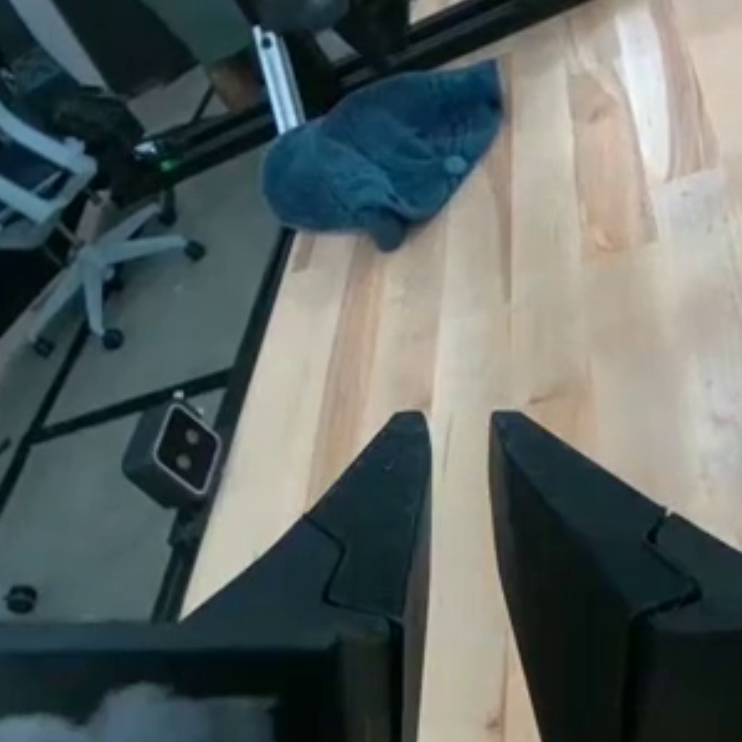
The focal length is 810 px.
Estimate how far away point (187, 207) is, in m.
3.193
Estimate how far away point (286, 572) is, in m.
0.065
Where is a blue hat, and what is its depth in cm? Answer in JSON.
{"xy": [371, 165], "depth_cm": 60.3}
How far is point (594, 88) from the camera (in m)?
0.585
